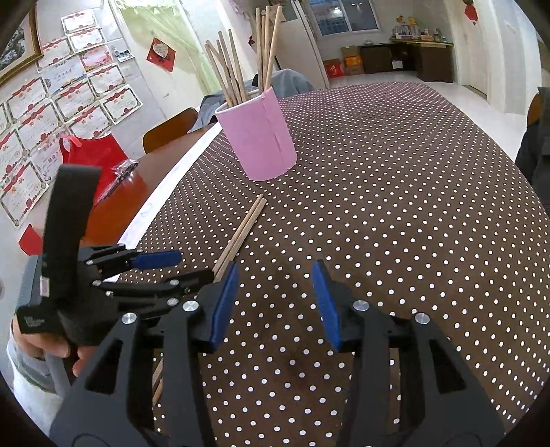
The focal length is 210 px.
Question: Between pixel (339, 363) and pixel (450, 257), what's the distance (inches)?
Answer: 4.6

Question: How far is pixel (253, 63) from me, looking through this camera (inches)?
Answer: 80.7

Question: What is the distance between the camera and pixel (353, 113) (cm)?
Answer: 33.5

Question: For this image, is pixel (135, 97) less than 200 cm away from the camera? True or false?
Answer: True

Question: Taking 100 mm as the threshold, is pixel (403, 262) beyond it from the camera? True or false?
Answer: True

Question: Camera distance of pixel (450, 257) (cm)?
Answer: 12.5

